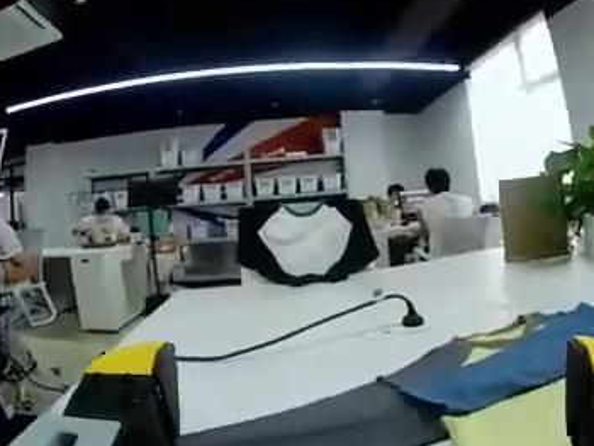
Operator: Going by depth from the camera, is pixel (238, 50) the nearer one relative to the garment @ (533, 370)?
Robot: No.
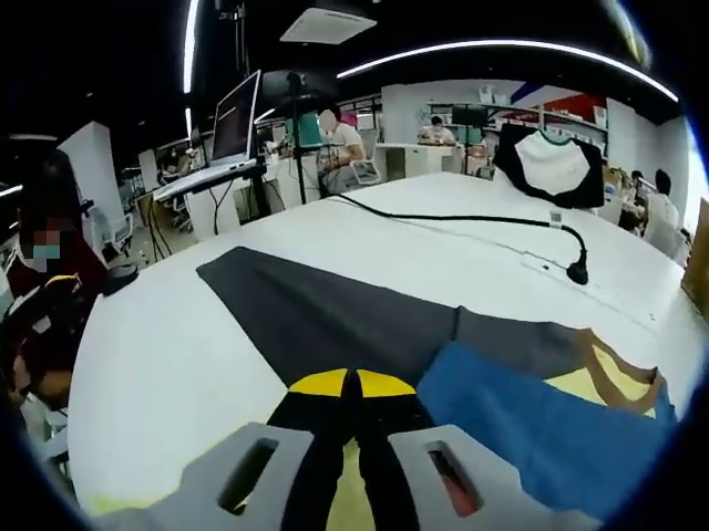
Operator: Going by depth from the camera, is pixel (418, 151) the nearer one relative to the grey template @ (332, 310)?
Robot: No.
